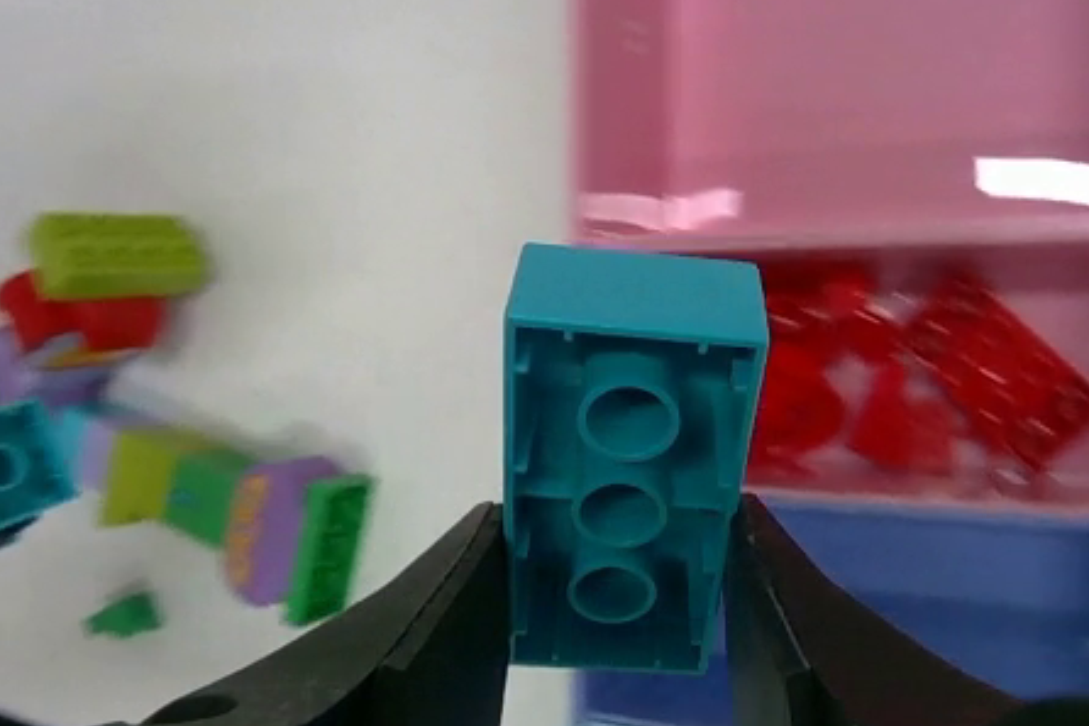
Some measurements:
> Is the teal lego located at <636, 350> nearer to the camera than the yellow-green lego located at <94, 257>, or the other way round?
The teal lego is closer.
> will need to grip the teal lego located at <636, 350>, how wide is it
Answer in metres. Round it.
Something like 0.03 metres.
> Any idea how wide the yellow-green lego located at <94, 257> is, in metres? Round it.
Somewhere near 0.04 metres.
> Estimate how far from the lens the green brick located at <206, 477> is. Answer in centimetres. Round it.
Roughly 42 centimetres.
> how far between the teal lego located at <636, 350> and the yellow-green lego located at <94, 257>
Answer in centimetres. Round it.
Best guess: 37 centimetres.
